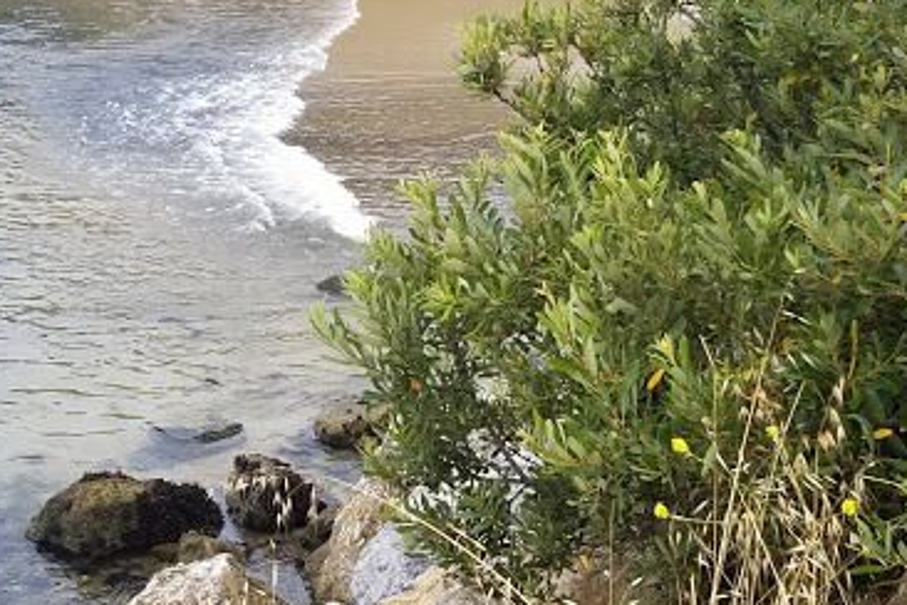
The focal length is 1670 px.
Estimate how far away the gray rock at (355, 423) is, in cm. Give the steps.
Opposite edges: (313, 423), (387, 423)
Actual size ≈ 34.8 cm
Size in the image = 387 - 313 = 74 px
Distance = focal length * actual size / size in the image = 1670 * 34.8 / 74 = 785.4 cm
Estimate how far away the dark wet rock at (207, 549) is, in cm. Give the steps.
Opposite edges: (176, 548), (248, 549)
Actual size ≈ 28.5 cm
Size in the image = sqrt((248 - 176)^2 + (549 - 548)^2) = 72 px
Distance = focal length * actual size / size in the image = 1670 * 28.5 / 72 = 661.0 cm
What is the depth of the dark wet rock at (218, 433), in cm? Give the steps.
Opposite edges: (194, 440), (243, 427)
Actual size ≈ 24.6 cm
Size in the image = sqrt((243 - 194)^2 + (440 - 427)^2) = 51 px
Distance = focal length * actual size / size in the image = 1670 * 24.6 / 51 = 805.5 cm
